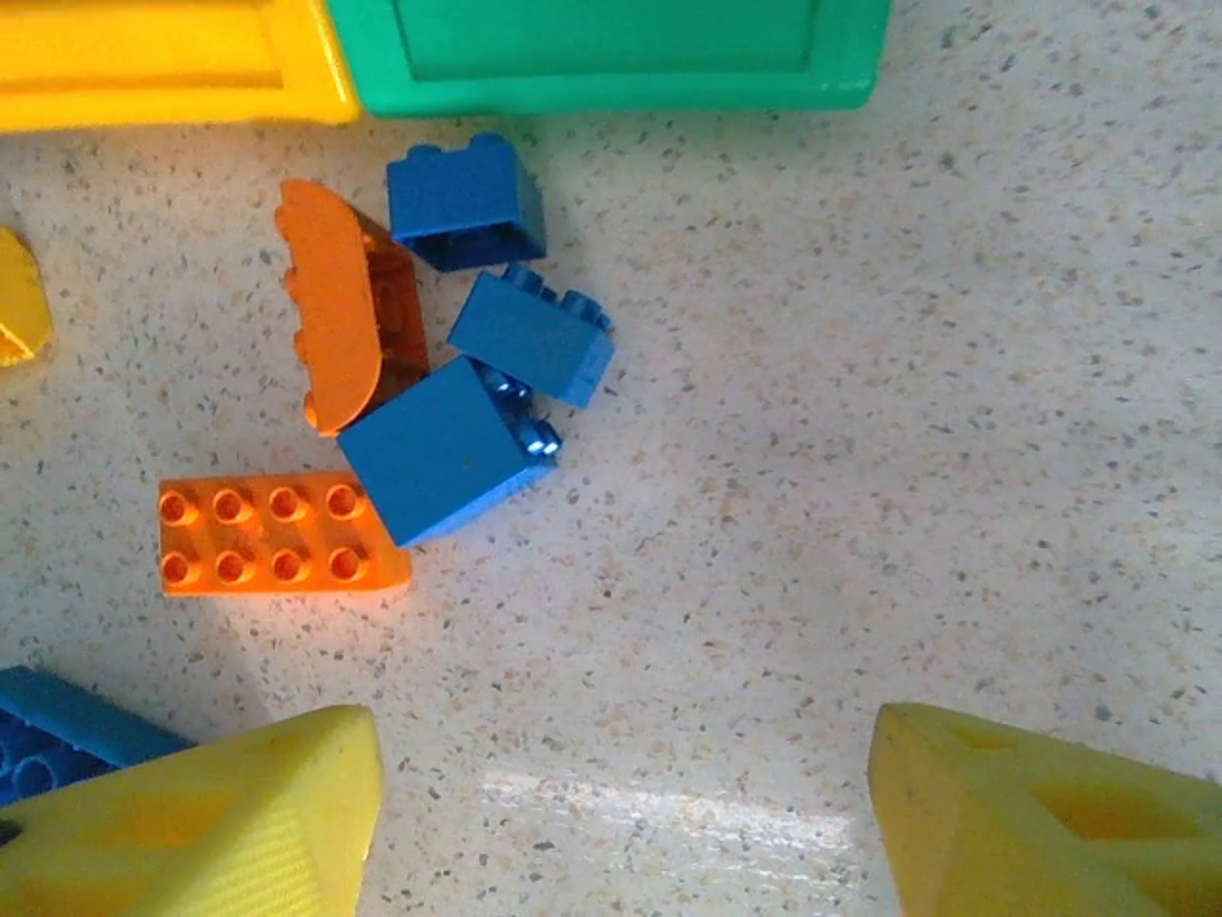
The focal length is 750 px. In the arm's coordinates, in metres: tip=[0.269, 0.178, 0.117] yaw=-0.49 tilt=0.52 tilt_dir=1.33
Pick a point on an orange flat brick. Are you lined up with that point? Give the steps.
Orange flat brick: at (277, 537)
Spot straight below the gripper: (678, 612)
Gap right in the picture ≈ -0.103 m
Gap up in the picture ≈ 0.021 m
Picture right, in the arm's axes = (cos(yaw), sin(yaw)) = (cos(-0.49), sin(-0.49)) = (0.882, -0.471)
Picture up, in the arm's axes = (-sin(yaw), cos(yaw)) = (0.471, 0.882)
Move = gap right × picture right + gap up × picture up = -0.103 × (0.882, -0.471) + 0.021 × (0.471, 0.882) = (-0.081, 0.067) m
Goal = tip + move = (0.269, 0.178) + (-0.081, 0.067) = (0.188, 0.245) m
Distance to move = √((-0.081)² + 0.067²) = 0.105 m
Lined up (within 0.02 m)? 0.105 ≥ 0.02, so no
